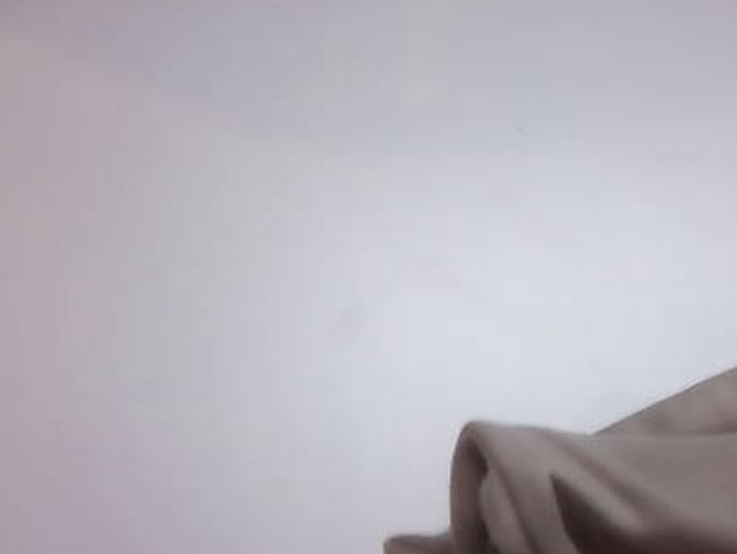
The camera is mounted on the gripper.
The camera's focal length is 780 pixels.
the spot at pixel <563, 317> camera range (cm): 21.3
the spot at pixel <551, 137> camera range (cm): 24.0
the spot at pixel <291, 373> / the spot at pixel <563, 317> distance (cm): 7.6
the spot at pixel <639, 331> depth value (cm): 20.9
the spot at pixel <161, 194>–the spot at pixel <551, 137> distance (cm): 11.9
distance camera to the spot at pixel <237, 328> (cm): 22.2
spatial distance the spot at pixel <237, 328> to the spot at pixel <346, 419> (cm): 4.1
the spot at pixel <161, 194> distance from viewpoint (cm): 24.5
